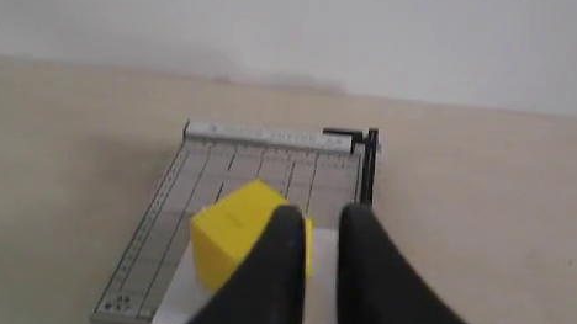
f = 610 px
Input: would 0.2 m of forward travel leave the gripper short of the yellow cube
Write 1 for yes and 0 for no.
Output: 1
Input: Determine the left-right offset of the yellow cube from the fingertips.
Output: left: 0.063 m
